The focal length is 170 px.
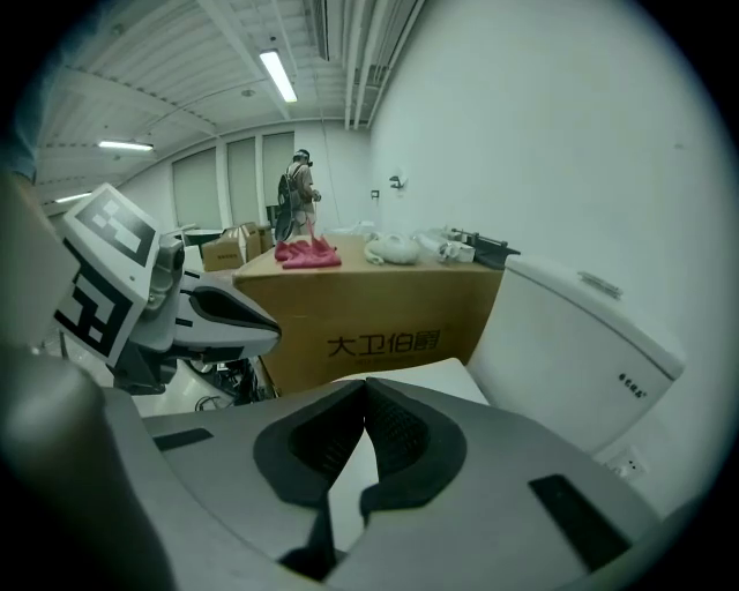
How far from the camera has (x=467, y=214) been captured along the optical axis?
69.7cm

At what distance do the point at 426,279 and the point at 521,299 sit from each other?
216mm

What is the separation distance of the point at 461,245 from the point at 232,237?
9.834 ft

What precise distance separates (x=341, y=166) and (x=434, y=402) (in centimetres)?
397.0

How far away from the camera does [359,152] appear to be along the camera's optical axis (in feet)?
9.684

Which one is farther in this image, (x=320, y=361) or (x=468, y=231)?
(x=468, y=231)

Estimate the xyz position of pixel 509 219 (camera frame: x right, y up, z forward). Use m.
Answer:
(0.480, 0.248, 0.473)

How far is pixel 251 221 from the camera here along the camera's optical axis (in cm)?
330.4

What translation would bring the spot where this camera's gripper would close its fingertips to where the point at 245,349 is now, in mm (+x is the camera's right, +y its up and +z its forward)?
(-97, 5, 21)

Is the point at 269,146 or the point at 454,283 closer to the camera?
the point at 454,283

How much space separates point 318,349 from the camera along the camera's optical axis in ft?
1.535

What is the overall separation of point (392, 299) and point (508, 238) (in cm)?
47.2

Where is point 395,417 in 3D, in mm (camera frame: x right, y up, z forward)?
(14, -65, 79)

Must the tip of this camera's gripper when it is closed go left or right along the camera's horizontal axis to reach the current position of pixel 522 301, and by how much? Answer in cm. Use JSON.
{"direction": "right", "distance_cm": 30.2}

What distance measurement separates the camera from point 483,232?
2.002 ft

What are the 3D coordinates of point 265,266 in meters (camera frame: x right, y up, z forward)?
(-0.266, 0.070, 0.411)

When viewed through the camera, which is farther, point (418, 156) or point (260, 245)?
point (260, 245)

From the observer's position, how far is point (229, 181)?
2.862 m

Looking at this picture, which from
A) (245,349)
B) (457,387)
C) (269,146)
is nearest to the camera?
(245,349)

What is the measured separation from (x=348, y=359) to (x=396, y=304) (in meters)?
0.220

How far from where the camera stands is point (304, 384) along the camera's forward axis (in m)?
0.519

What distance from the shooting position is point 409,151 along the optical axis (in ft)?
4.090

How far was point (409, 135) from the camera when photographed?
1.193m

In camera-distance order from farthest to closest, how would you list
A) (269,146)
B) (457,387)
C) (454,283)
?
(269,146) > (454,283) > (457,387)

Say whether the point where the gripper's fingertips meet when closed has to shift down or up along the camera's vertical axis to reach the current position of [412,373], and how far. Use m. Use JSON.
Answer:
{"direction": "down", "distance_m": 0.142}

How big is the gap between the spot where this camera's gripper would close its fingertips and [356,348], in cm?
39.0

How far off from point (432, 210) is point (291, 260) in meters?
0.943
